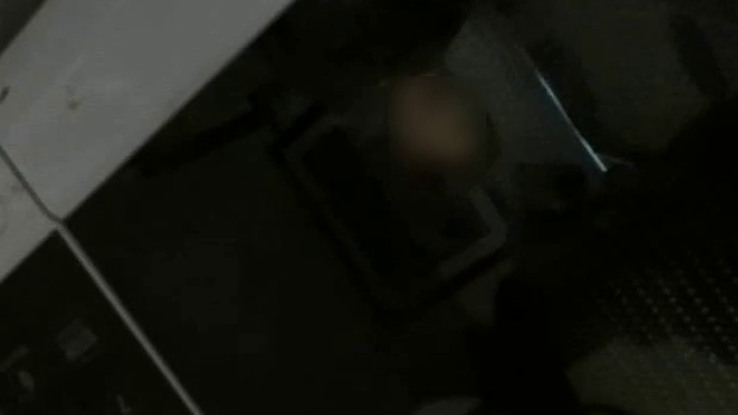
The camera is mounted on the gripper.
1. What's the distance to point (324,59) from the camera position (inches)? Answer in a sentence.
The range from the camera to point (324,59) is 7 inches.
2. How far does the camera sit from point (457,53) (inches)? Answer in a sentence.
The camera sees point (457,53) at a depth of 7 inches.
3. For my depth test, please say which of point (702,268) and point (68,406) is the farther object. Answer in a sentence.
Of the two, point (702,268) and point (68,406), the farther is point (68,406).
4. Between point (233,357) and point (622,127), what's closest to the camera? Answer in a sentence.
Comparing point (233,357) with point (622,127), the nearer to the camera is point (622,127).
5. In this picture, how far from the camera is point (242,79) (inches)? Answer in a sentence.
Relative to the camera, point (242,79) sits at a depth of 7 inches.
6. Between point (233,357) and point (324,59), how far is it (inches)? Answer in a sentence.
Point (324,59) and point (233,357) sit about 3 inches from each other.
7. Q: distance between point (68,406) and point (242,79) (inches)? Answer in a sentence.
In the real scene, point (68,406) and point (242,79) are separated by 4 inches, point to point.
